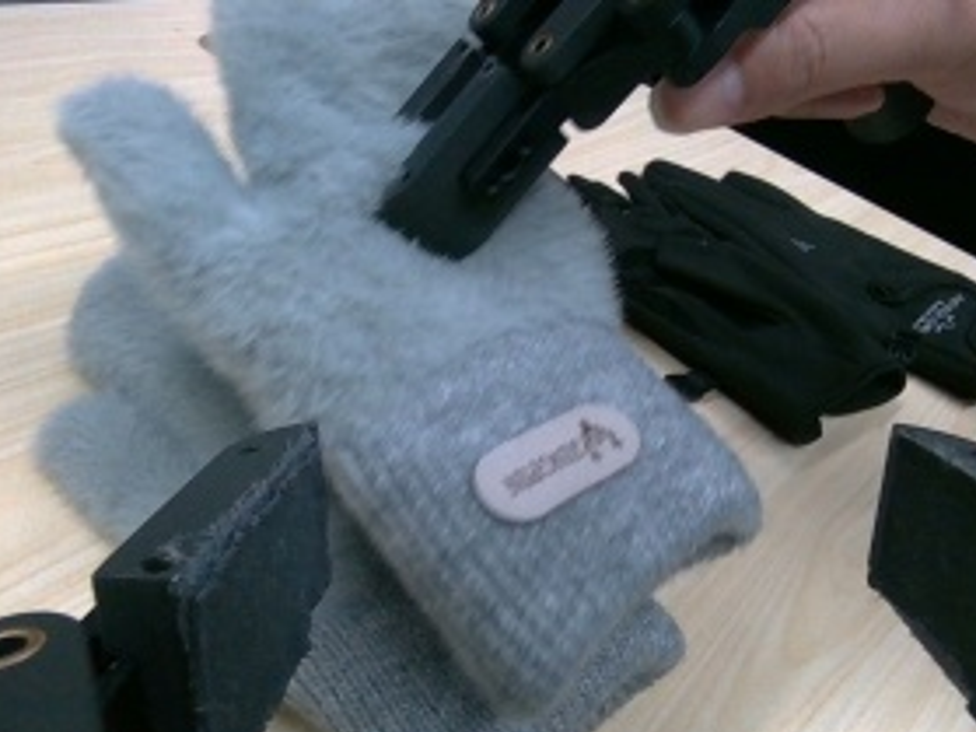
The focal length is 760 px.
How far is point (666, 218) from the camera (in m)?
0.378
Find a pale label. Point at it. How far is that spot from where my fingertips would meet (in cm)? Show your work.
Where the fingertips would meet: pixel (600, 470), depth ≈ 11.4 cm
Pale label: pixel (554, 464), depth ≈ 14.2 cm
Ahead = object depth - fingertip depth = 14.2 - 11.4 = 2.8 cm
Right of the fingertips ≈ -0.6 cm
Down from the fingertips ≈ 0.1 cm
Distance = √(ahead² + right² + down²) = √(2.8² + (-0.6)² + 0.1²) = 2.9 cm
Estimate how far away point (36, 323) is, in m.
0.254
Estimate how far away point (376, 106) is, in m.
0.169
